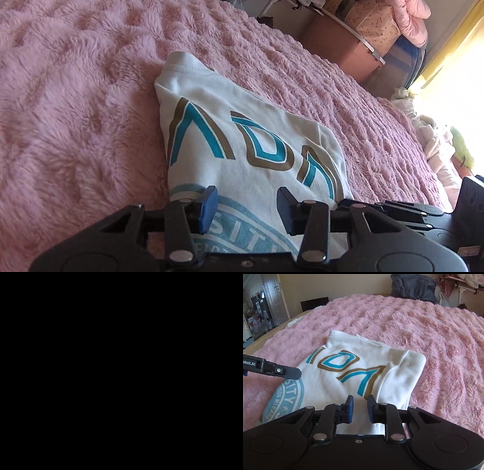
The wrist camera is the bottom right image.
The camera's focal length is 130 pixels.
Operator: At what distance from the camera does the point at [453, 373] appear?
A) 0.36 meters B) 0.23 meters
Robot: B) 0.23 meters
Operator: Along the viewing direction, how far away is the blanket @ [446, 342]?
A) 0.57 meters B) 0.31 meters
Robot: B) 0.31 meters
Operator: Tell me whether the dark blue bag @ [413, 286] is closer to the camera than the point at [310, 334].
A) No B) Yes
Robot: A) No
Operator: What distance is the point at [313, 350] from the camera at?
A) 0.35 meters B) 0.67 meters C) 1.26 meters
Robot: A) 0.35 meters
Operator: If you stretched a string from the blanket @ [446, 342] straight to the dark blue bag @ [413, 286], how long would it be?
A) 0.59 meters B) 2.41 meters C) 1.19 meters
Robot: C) 1.19 meters
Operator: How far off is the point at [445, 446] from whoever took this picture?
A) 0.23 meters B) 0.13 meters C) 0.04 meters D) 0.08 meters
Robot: C) 0.04 meters
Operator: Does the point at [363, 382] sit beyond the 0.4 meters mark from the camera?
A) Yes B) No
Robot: B) No
